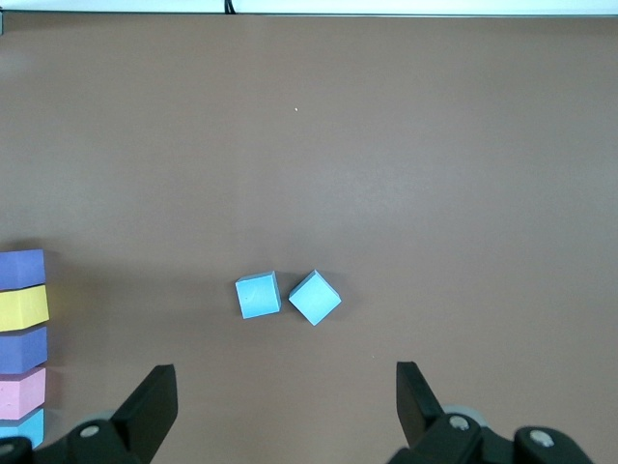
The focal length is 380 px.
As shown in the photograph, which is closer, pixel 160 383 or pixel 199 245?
pixel 160 383

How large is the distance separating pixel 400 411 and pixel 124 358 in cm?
64.9

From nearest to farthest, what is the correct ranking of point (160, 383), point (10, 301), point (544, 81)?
point (160, 383) < point (10, 301) < point (544, 81)

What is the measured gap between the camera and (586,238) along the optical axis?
646 mm

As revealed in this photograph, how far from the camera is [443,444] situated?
0.10 meters

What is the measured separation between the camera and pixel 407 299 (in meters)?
0.65

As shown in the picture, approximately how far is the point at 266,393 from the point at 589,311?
1.928 ft

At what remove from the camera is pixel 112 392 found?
2.160 feet

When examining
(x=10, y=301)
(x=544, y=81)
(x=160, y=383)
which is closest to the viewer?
(x=160, y=383)

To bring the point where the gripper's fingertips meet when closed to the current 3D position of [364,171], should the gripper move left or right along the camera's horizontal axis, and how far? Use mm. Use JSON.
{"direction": "right", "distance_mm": 102}

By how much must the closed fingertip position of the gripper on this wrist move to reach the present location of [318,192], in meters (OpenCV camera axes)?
(0.022, -0.130, 0.482)

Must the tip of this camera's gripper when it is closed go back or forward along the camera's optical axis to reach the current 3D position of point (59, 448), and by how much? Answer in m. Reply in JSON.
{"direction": "back", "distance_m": 0.063}

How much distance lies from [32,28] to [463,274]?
0.86 metres

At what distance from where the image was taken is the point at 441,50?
637 mm

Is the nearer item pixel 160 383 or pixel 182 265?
pixel 160 383

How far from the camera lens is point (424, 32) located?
0.64 metres

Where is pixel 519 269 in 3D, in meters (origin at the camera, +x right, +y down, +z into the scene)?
(0.365, 0.062, 0.649)

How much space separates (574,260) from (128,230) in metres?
0.78

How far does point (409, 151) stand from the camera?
64.3 cm

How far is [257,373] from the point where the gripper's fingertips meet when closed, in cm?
53.4

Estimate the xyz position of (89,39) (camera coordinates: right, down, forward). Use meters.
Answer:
(-0.383, -0.335, 0.638)

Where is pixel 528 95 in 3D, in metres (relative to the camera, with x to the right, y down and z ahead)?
(0.375, -0.238, 0.639)

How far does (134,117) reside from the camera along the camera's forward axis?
25.29 inches

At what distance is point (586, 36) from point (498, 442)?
78.4 cm

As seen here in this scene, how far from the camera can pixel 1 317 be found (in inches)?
23.39

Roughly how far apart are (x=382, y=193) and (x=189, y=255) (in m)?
0.35
